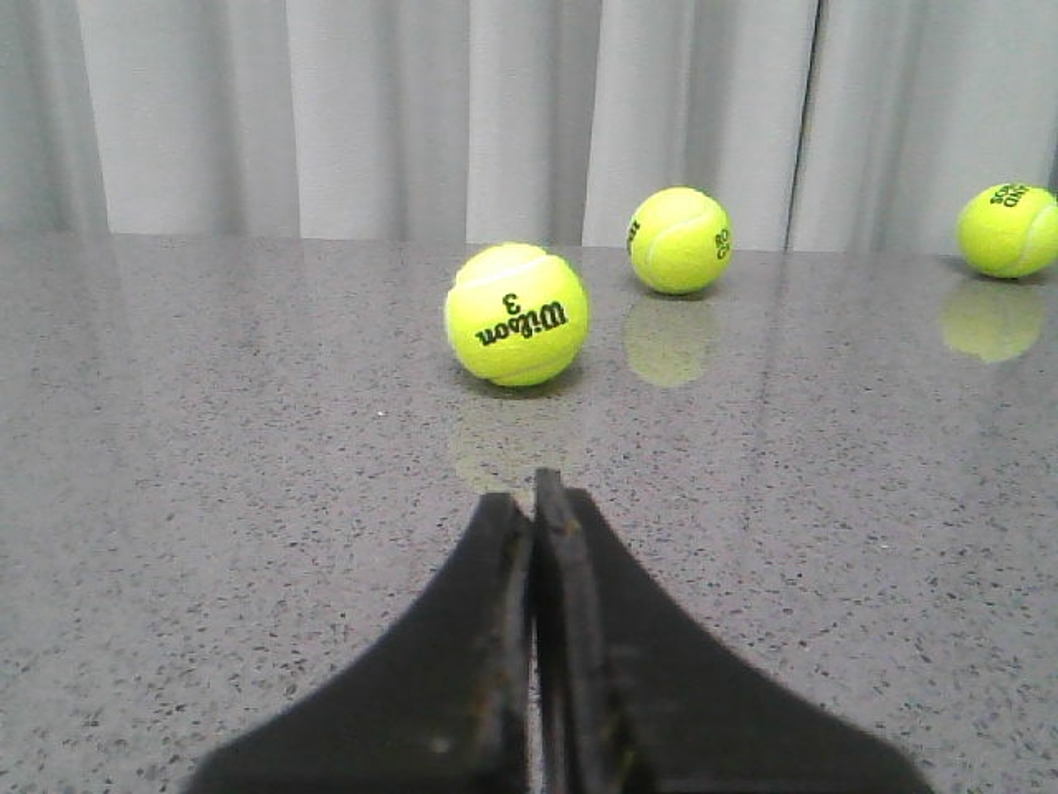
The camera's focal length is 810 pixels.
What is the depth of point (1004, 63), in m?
0.619
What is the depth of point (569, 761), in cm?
8.1
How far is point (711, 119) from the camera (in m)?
0.637
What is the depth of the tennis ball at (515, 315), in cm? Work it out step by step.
Physical size ≈ 7.0 cm
Opposite edges: (443, 315), (589, 315)
Apparent size = 589 - 443 = 146 px
Depth = focal length × physical size / apparent size = 810 × 7.0 / 146 = 38.8 cm
